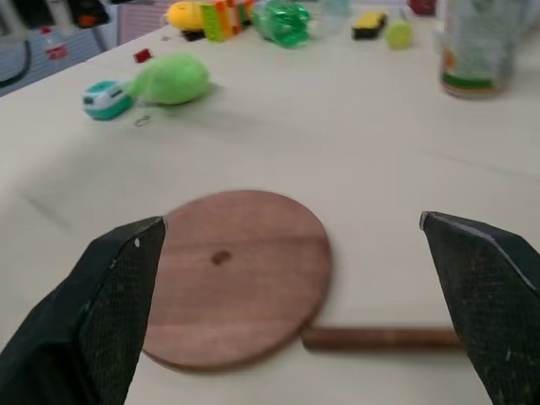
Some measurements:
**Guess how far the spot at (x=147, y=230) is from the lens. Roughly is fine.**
9 centimetres

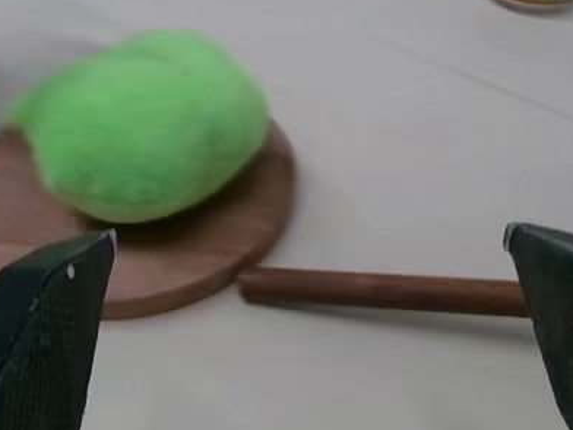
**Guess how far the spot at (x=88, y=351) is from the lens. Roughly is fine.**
9 centimetres

